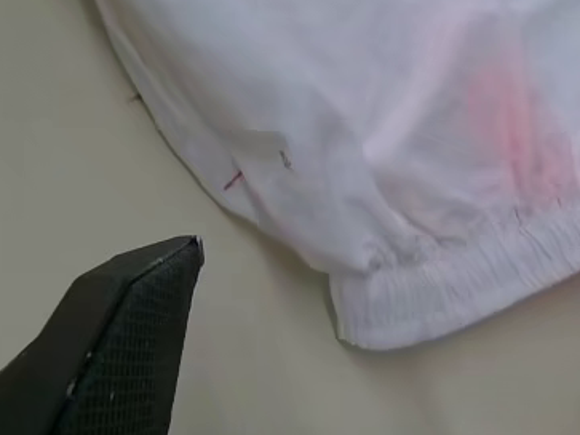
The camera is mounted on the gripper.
<question>Depth reading at the surface at (331, 376)?
[A] 13.2 inches
[B] 38.0 inches
[C] 22.4 inches
[D] 7.8 inches</question>
<answer>D</answer>
<question>Depth reading at the surface at (401, 330)?
[A] 3.7 inches
[B] 0.9 inches
[C] 1.8 inches
[D] 7.6 inches</question>
<answer>D</answer>
<question>Depth reading at the surface at (489, 154)?
[A] 15.1 inches
[B] 9.0 inches
[C] 25.1 inches</question>
<answer>B</answer>
<question>Depth reading at the surface at (462, 200)?
[A] 8.6 inches
[B] 1.7 inches
[C] 2.9 inches
[D] 5.0 inches</question>
<answer>A</answer>
<question>Depth reading at the surface at (363, 272)?
[A] 7.6 inches
[B] 4.5 inches
[C] 12.9 inches</question>
<answer>A</answer>
